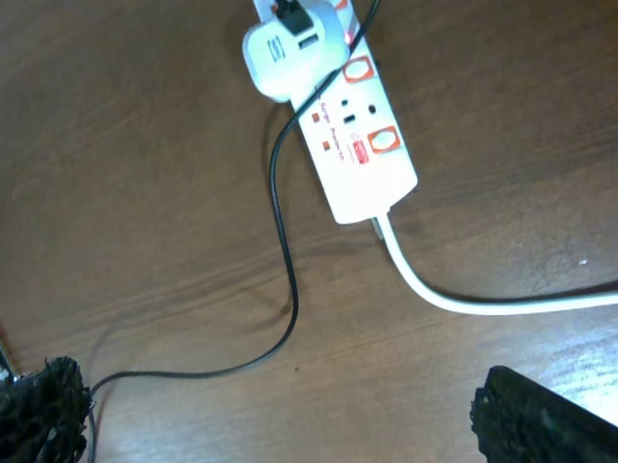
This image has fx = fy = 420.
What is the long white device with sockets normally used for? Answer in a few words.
Powering several electrical devices
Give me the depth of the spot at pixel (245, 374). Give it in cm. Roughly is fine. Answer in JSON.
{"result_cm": 36}
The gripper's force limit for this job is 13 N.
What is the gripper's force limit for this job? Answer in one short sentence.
The gripper's force limit is 13 N.
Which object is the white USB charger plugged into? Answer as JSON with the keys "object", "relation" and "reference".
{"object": "white USB charger", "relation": "plugged into", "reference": "white power strip"}
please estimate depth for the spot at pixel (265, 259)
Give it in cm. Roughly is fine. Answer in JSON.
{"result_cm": 35}
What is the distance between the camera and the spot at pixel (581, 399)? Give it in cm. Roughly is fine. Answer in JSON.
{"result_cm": 32}
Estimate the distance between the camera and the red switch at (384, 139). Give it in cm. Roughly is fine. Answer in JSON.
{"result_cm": 30}
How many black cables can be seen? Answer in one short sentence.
There is one black cable.
